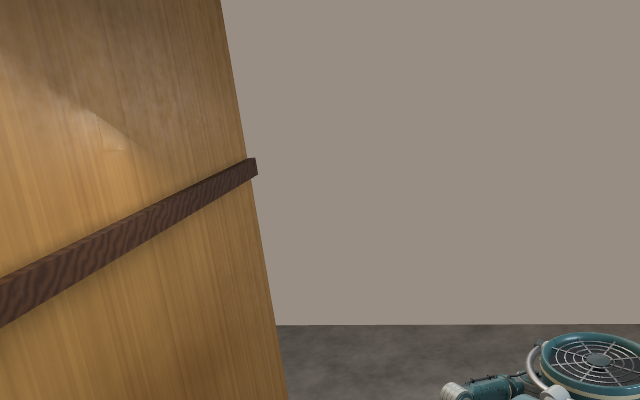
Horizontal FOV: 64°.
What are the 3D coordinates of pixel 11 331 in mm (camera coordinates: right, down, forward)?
(-816, 348, 1348)

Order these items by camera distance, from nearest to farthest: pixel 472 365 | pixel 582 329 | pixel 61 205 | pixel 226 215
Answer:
pixel 61 205 < pixel 226 215 < pixel 472 365 < pixel 582 329

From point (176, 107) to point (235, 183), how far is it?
55.2 centimetres

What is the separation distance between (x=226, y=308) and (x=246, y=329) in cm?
27.1

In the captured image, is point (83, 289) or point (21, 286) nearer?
point (21, 286)

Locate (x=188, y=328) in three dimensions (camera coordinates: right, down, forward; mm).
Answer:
(-565, 553, 2192)

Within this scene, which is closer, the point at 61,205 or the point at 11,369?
the point at 11,369

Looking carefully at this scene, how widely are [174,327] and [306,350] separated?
206.1cm

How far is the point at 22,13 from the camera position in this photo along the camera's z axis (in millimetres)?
1456

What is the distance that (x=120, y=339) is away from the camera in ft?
5.786

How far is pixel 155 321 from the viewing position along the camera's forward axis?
1966 mm

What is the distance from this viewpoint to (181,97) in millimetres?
2270

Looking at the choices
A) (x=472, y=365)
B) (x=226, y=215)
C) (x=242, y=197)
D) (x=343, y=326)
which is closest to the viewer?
(x=226, y=215)

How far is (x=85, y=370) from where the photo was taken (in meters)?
1.595

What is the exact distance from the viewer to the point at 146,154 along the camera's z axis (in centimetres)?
198.6

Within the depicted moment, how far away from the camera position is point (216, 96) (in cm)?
260.3

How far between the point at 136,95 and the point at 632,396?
5.919ft

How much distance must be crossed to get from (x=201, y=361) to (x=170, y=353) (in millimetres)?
261

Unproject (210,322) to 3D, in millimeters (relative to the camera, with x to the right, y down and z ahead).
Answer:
(-511, 572, 2380)

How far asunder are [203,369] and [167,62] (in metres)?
1.359

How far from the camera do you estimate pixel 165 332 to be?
2.025 metres

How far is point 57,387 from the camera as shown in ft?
4.867

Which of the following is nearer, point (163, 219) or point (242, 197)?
point (163, 219)
